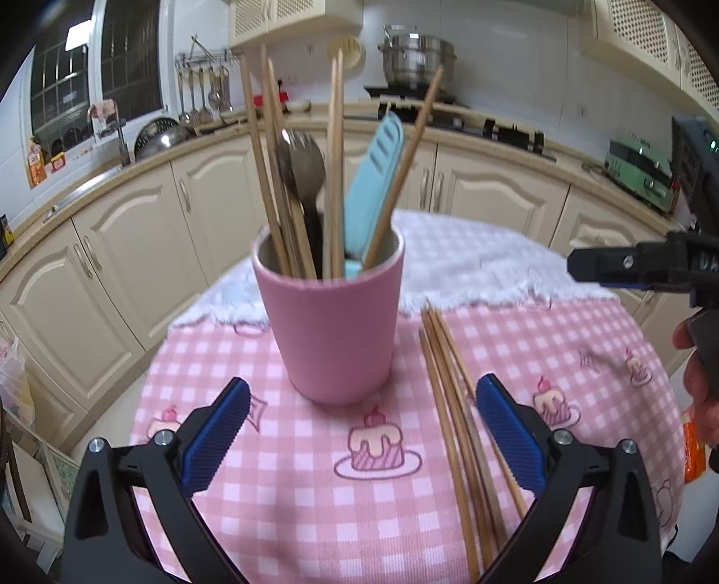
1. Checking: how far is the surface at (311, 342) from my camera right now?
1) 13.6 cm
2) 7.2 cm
1
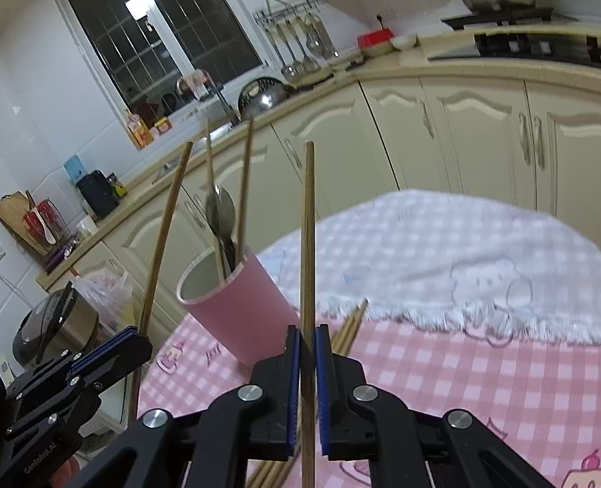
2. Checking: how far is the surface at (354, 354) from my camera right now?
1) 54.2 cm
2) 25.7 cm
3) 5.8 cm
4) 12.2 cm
2
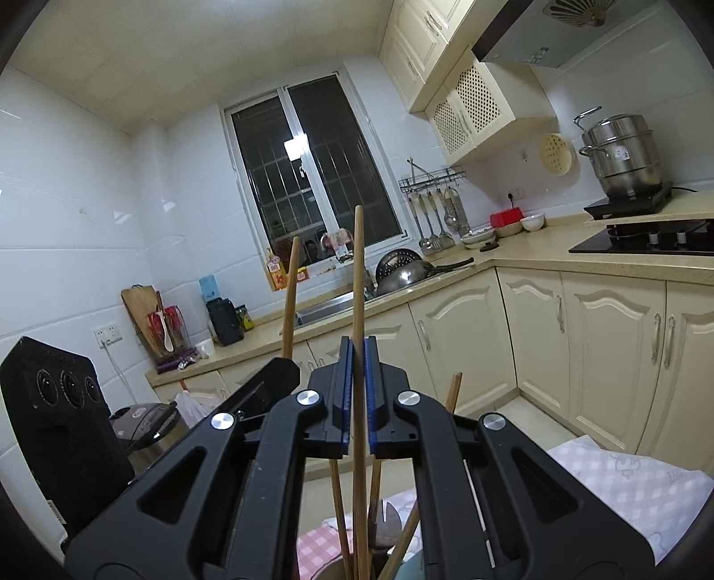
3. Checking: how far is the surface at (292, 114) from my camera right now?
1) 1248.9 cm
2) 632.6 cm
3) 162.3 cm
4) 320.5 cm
3
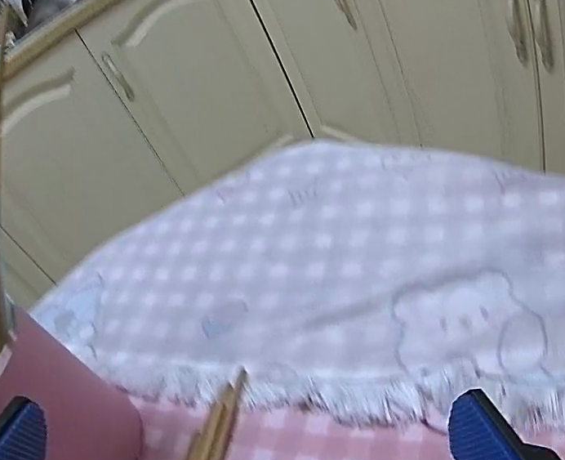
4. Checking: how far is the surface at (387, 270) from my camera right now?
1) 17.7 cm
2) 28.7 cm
2
